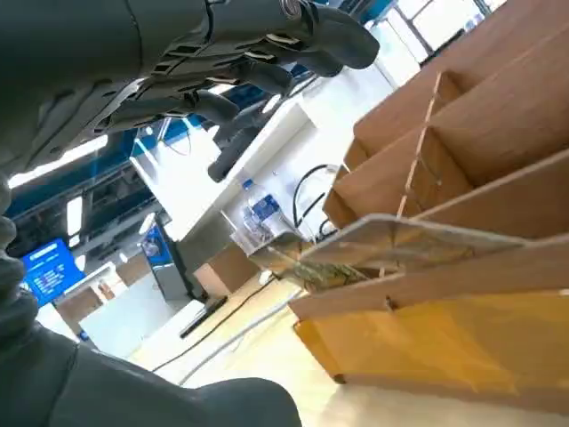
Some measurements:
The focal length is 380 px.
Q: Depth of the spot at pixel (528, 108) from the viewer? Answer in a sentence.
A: The spot at pixel (528, 108) lies at roughly 18.3 centimetres from the camera.
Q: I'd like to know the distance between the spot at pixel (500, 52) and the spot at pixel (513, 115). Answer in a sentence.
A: Between the spot at pixel (500, 52) and the spot at pixel (513, 115), the distance is 5.4 centimetres.
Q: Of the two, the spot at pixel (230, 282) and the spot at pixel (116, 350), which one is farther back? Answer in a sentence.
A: From the camera's viewpoint, the farther of the spot at pixel (230, 282) and the spot at pixel (116, 350) is the spot at pixel (116, 350).
